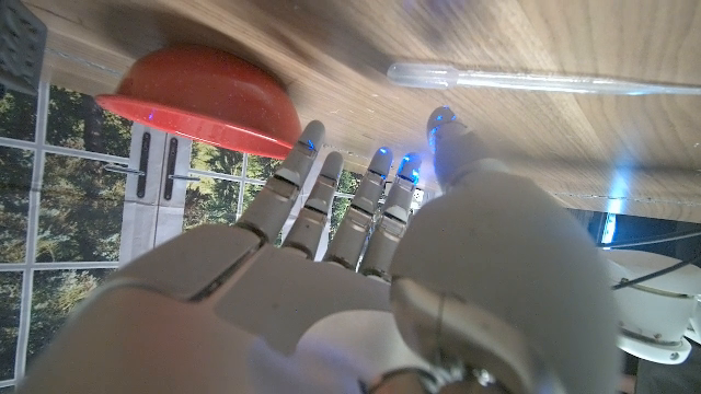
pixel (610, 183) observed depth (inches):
13.2
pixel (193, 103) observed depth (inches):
6.0
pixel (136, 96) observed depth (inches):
6.0
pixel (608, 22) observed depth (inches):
3.9
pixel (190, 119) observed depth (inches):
10.0
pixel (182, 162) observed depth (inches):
21.3
